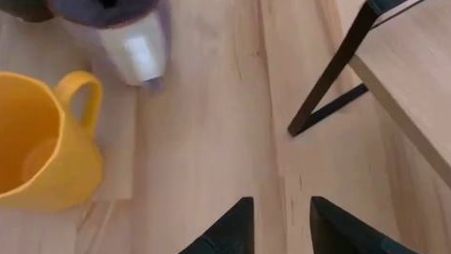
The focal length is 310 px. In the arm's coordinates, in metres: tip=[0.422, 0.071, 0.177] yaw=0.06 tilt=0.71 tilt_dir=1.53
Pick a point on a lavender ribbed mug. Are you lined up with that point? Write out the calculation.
Lavender ribbed mug: pixel (111, 11)
Going straight down, the gripper lands at: (250, 244)
Offset right in the image ≈ -0.124 m
Offset up in the image ≈ 0.181 m
Image right, in the arm's axes = (cos(yaw), sin(yaw)) = (cos(0.06), sin(0.06)) = (0.998, 0.060)
Image up, in the arm's axes = (-sin(yaw), cos(yaw)) = (-0.060, 0.998)
Move = offset right · image right + offset up · image up = -0.124 · (0.998, 0.060) + 0.181 · (-0.060, 0.998) = (-0.135, 0.173) m
New position = tip + move = (0.422, 0.071) + (-0.135, 0.173) = (0.287, 0.244) m
Distance to move = √((-0.135)² + 0.173²) = 0.219 m
Lined up (within 0.02 m)? 0.219 ≥ 0.02, so no
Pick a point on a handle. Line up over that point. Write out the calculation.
Handle: pixel (79, 78)
Going straight down, the gripper lands at: (250, 244)
Offset right in the image ≈ -0.136 m
Offset up in the image ≈ 0.112 m
Image right, in the arm's axes = (cos(yaw), sin(yaw)) = (cos(0.06), sin(0.06)) = (0.998, 0.060)
Image up, in the arm's axes = (-sin(yaw), cos(yaw)) = (-0.060, 0.998)
Move = offset right · image right + offset up · image up = -0.136 · (0.998, 0.060) + 0.112 · (-0.060, 0.998) = (-0.142, 0.104) m
New position = tip + move = (0.422, 0.071) + (-0.142, 0.104) = (0.280, 0.175) m
Distance to move = √((-0.142)² + 0.104²) = 0.176 m
Lined up before the move (within 0.02 m)? 0.176 ≥ 0.02, so no
